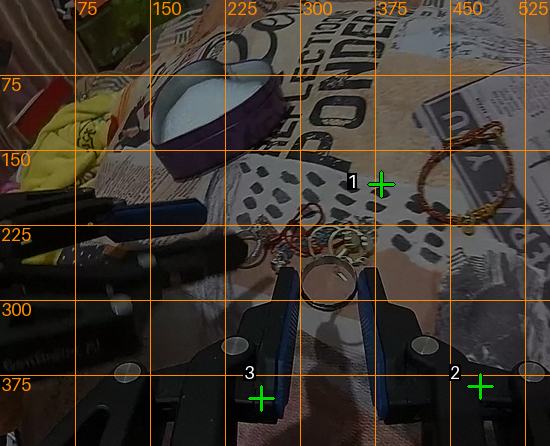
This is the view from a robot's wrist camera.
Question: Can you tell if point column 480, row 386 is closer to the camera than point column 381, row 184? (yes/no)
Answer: yes

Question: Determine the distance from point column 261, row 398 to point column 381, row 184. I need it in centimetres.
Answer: 15.1 centimeters

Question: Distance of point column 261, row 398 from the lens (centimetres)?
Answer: 7.1 centimeters

